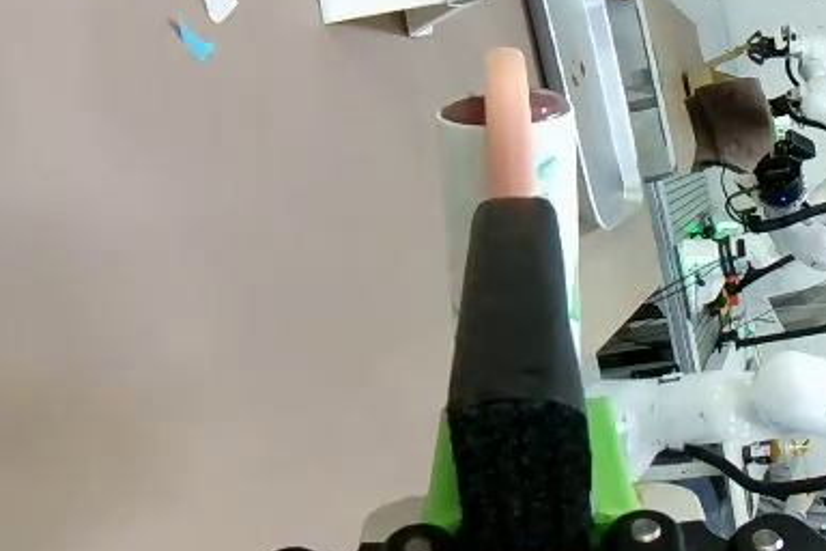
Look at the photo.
1. What's the z-distance of the brown cloth at (732, 117) from the camera?
107.7cm
2. need width of the brown cloth at (732, 117)
11.4cm
